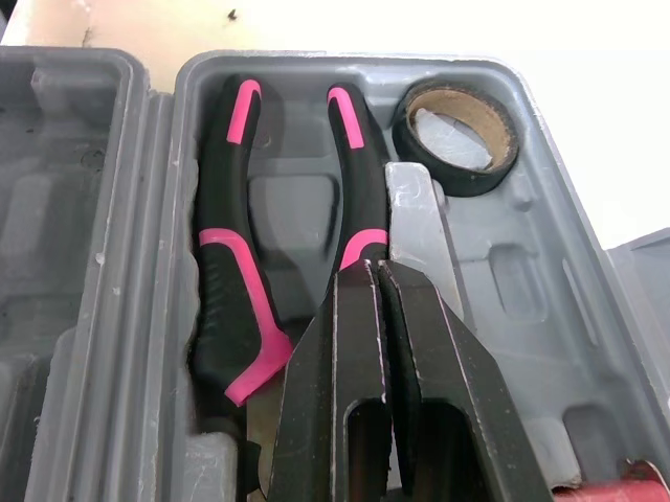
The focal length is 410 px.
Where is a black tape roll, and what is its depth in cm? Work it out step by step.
Location: (456, 139)
Edge pixels: (405, 96), (506, 173)
Size in the image = sqrt((506 - 405)^2 + (173 - 96)^2) = 127 px
True size: about 3.9 cm
Distance = focal length * true size / size in the image = 410 * 3.9 / 127 = 12.6 cm
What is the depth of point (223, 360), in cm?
8.8
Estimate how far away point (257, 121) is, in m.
0.126
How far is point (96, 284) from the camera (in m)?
0.086
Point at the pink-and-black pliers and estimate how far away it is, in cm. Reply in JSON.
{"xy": [229, 282], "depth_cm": 9.6}
